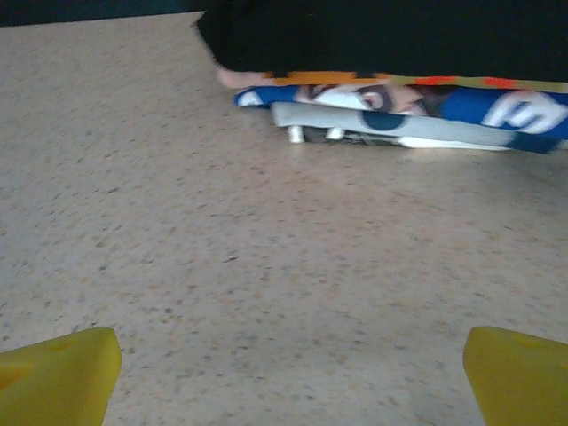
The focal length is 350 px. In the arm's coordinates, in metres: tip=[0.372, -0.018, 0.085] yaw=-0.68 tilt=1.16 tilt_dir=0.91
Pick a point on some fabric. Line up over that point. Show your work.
Fabric: at (509, 40)
Where the gripper would land: (296, 405)
Offset right in the picture ≈ 0.096 m
Offset up in the picture ≈ 0.119 m
Picture right, in the arm's axes = (cos(yaw), sin(yaw)) = (cos(-0.68), sin(-0.68)) = (0.778, -0.629)
Picture up, in the arm's axes = (-sin(yaw), cos(yaw)) = (0.629, 0.778)
Move = offset right · picture right + offset up · picture up = 0.096 · (0.778, -0.629) + 0.119 · (0.629, 0.778) = (0.150, 0.032) m
New position = tip + move = (0.372, -0.018) + (0.150, 0.032) = (0.522, 0.014) m
Distance to move = √(0.150² + 0.032²) = 0.153 m
Lined up already (within 0.02 m)? 0.153 ≥ 0.02, so no
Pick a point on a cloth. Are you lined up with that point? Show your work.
Cloth: at (539, 113)
Where the gripper would land: (296, 405)
Offset right in the picture ≈ 0.126 m
Offset up in the picture ≈ 0.119 m
Picture right, in the arm's axes = (cos(yaw), sin(yaw)) = (cos(-0.68), sin(-0.68)) = (0.778, -0.629)
Picture up, in the arm's axes = (-sin(yaw), cos(yaw)) = (0.629, 0.778)
Move = offset right · picture right + offset up · picture up = 0.126 · (0.778, -0.629) + 0.119 · (0.629, 0.778) = (0.173, 0.013) m
New position = tip + move = (0.372, -0.018) + (0.173, 0.013) = (0.545, -0.005) m
Distance to move = √(0.173² + 0.013²) = 0.173 m
Lined up (within 0.02 m)? 0.173 ≥ 0.02, so no
